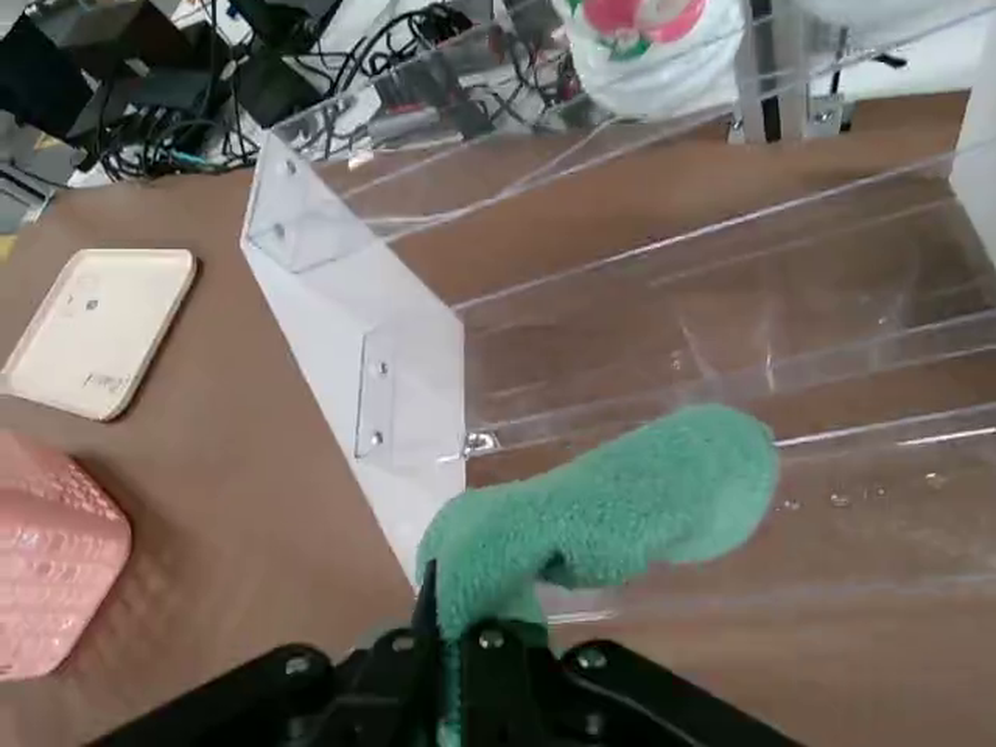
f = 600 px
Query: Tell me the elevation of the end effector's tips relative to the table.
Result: about 22.4 cm
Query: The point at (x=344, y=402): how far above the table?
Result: about 13.7 cm
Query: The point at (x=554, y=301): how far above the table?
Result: about 0.0 cm
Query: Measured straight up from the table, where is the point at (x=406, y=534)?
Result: about 7.4 cm
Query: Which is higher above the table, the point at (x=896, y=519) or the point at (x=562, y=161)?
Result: the point at (x=562, y=161)
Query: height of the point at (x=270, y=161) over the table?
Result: about 21.3 cm
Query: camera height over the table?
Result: about 36.8 cm
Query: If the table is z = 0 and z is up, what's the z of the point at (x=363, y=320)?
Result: about 12.7 cm
